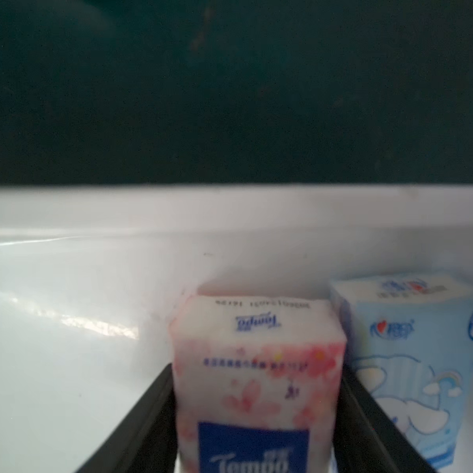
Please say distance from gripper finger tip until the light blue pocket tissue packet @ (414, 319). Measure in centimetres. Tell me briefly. The light blue pocket tissue packet @ (414, 319) is 5.6 cm away.
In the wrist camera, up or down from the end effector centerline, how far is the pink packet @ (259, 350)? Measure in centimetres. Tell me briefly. A correction of 2.9 cm up.
